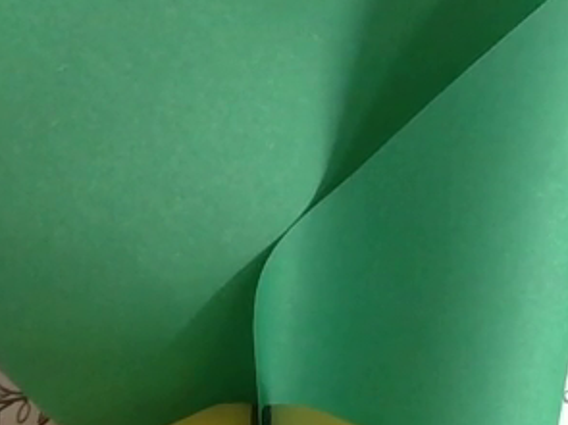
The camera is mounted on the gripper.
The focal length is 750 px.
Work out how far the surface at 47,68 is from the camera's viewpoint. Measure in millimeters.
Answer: approximately 77 millimeters
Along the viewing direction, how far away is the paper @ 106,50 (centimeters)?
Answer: approximately 7.9 centimeters
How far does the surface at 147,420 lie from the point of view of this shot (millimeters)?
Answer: approximately 91 millimeters
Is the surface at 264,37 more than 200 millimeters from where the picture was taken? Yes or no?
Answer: no
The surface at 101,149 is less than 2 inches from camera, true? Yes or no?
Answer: no
